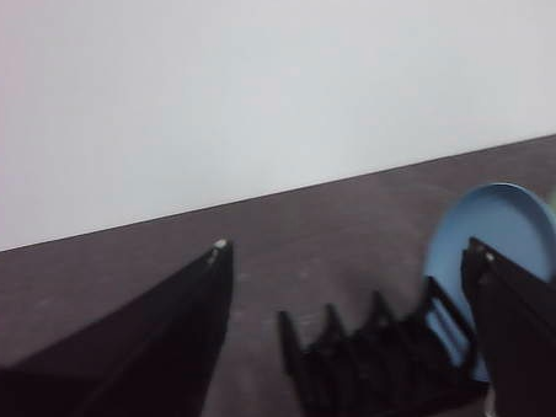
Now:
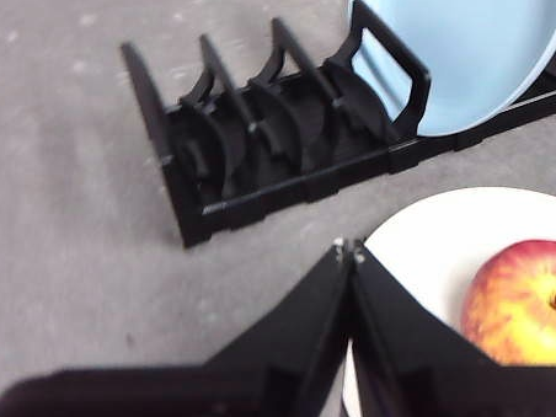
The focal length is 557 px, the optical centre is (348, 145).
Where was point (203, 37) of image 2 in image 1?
[328, 305]
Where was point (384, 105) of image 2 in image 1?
[449, 353]
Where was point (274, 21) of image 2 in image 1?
[374, 292]
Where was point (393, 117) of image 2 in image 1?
[456, 364]
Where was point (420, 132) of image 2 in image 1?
[475, 378]
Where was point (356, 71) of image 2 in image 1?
[429, 325]
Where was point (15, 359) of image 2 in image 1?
out of view
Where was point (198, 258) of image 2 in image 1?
out of view
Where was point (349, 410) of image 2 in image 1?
out of view
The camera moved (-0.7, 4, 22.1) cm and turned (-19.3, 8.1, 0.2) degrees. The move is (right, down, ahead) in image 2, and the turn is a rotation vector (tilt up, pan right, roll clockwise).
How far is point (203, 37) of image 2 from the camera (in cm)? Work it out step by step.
Same point in image 1: (328, 305)
Lens distortion: small
With the camera's turn undone = (328, 305) rotated by (19.3, -8.1, -0.2) degrees = (250, 114)
Disparity in y = 114 - 37 = 77 px
Pixels from centre = 114 - 145 = -31 px
Depth = (focal length × move down - pixels from centre × move ahead) / disparity = (557 × 4 - (-31) × 22.1) / 77 = (2228 - (-685.1)) / 77 = 2913.1 / 77 = 37.8 cm
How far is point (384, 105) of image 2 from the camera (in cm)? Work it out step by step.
Same point in image 1: (449, 353)
Lens distortion: small
With the camera's turn undone = (449, 353) rotated by (19.3, -8.1, -0.2) degrees = (365, 154)
Disparity in y = 154 - 105 = 49 px
Pixels from centre = 154 - 145 = 9 px
Depth = (focal length × move down - pixels from centre × move ahead) / disparity = (557 × 4 - 9 × 22.1) / 49 = (2228 - 198.9) / 49 = 2029.1 / 49 = 41.4 cm
